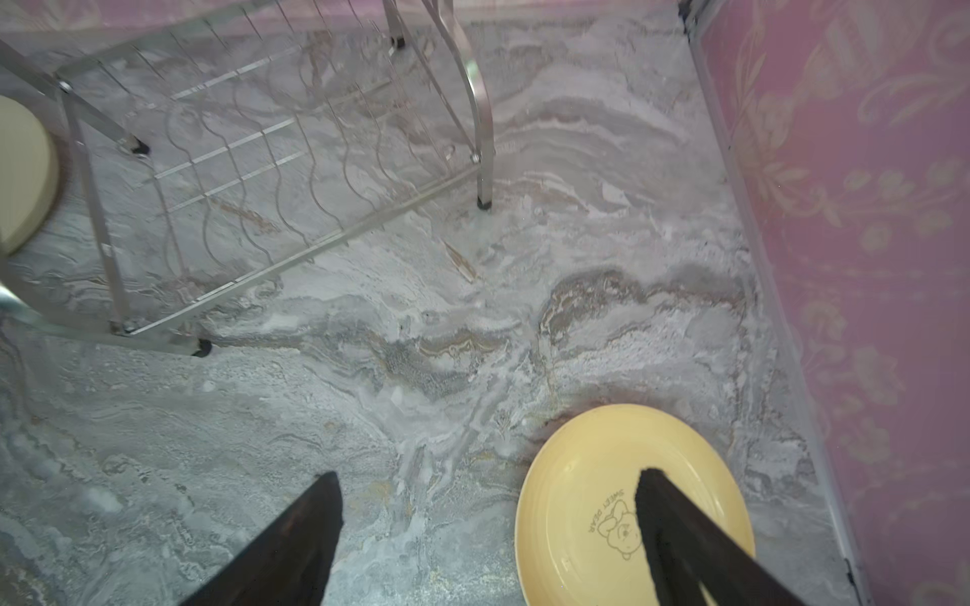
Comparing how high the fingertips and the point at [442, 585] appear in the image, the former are higher.
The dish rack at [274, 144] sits 43.1cm from the gripper's fingertips.
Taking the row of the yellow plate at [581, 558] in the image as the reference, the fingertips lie above it.
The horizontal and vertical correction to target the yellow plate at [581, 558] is 8.3cm to the right and 23.6cm down.
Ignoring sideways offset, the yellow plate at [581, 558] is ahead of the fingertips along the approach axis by 10.5cm.
